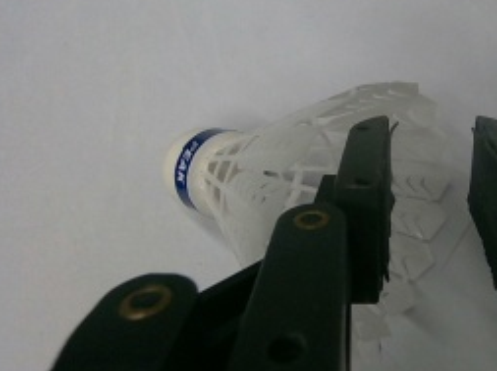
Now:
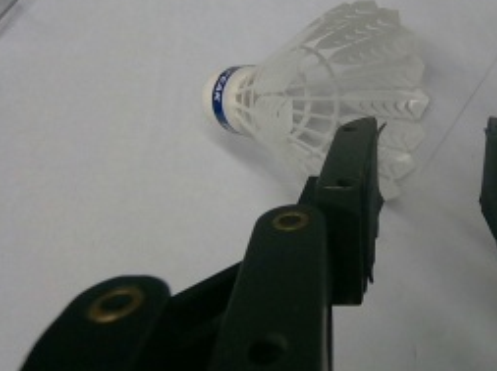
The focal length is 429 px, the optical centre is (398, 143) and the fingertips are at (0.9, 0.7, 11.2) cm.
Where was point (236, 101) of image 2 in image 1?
[208, 169]
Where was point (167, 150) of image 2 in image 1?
[128, 217]
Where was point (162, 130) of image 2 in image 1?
[120, 191]
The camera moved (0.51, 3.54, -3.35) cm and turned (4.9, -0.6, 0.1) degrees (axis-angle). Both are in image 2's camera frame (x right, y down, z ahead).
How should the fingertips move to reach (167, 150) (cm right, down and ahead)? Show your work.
Match in image 1: (128, 217)
Lens distortion: small
With the camera's turn undone = (128, 217) rotated by (-4.9, 0.6, -0.1) degrees = (129, 255)
Disparity in y = 255 - 150 = 105 px
Pixels from centre = 255 - 143 = 112 px
Depth = (focal length * move down - pixels from centre * move ahead) / disparity = (429 * 3.54 - 112 * (-3.35)) / 105 = (1518.66 - (-375.2)) / 105 = 1893.86 / 105 = 18.0 cm
Right of the camera = (x - centre x) * depth / focal length = (167 - 398) * 18.0 / 429 = -9.7 cm
Down from the camera = (y - centre y) * depth / focal length = (150 - 143) * 18.0 / 429 = 0.3 cm
From the fingertips = (right, down, depth) - fingertips = (-9.7, 0.3, 18.0) - (0.9, 0.7, 11.2) = (-10.6, -0.4, 6.8) cm
Between the fingers? no
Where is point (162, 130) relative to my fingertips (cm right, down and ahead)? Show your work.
Match in image 1: (120, 191)
Lens distortion: small
With the camera's turn undone = (120, 191) rotated by (-4.9, 0.6, -0.1) degrees = (123, 229)
Disparity in y = 229 - 130 = 99 px
Pixels from centre = 229 - 143 = 86 px
Depth = (focal length * move down - pixels from centre * move ahead) / disparity = (429 * 3.54 - 86 * (-3.35)) / 99 = (1518.66 - (-288.1)) / 99 = 1806.76 / 99 = 18.3 cm
Right of the camera = (x - centre x) * depth / focal length = (162 - 398) * 18.3 / 429 = -10.1 cm
Down from the camera = (y - centre y) * depth / focal length = (130 - 143) * 18.3 / 429 = -0.6 cm
From the fingertips = (right, down, depth) - fingertips = (-10.1, -0.6, 18.3) - (0.9, 0.7, 11.2) = (-11.0, -1.3, 7.1) cm
Between the fingers? no
